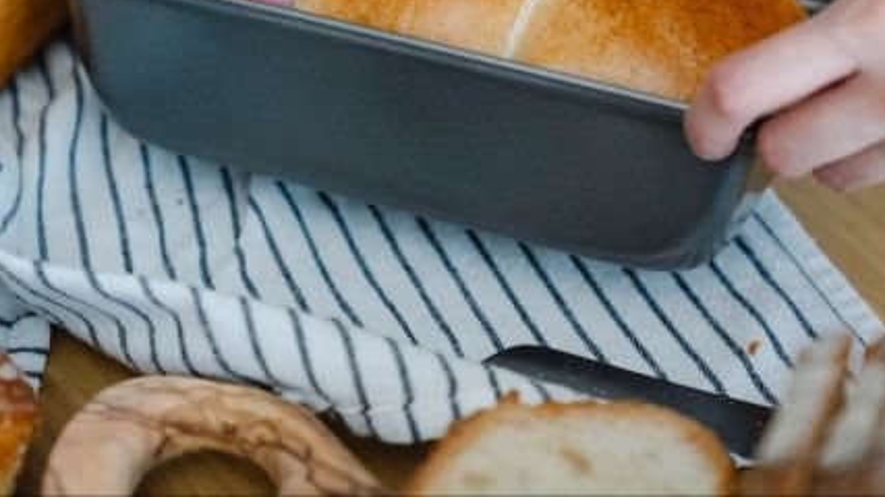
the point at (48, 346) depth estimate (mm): 856
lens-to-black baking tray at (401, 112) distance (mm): 831
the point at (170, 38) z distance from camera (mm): 851
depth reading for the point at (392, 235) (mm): 897
